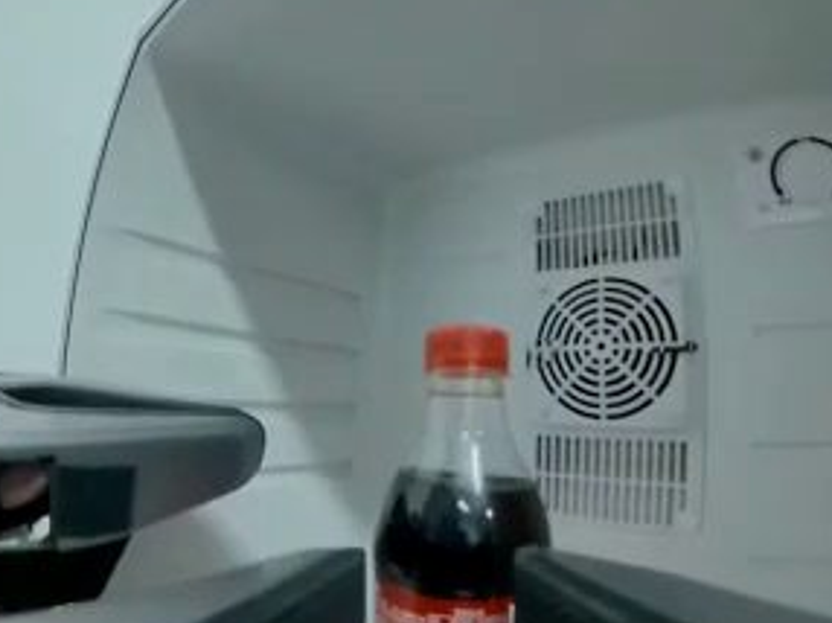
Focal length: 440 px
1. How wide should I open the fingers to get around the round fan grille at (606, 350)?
Measured across, the round fan grille at (606, 350) comes to 8.2 cm.
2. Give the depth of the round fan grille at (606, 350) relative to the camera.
The round fan grille at (606, 350) lies at roughly 23.6 cm from the camera.
